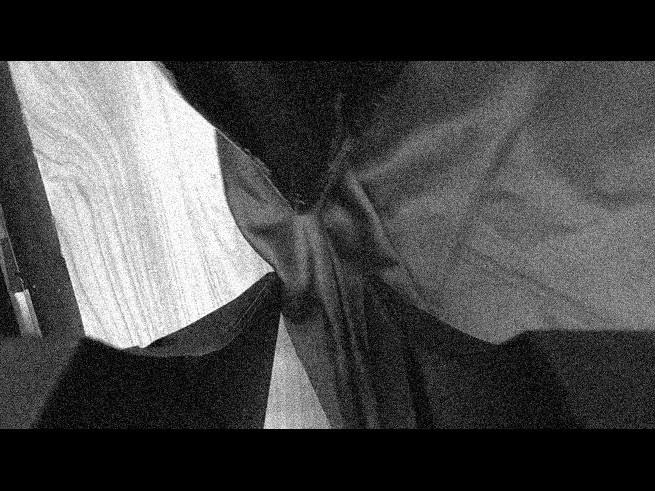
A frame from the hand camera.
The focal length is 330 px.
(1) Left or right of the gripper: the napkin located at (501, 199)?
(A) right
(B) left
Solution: (A)
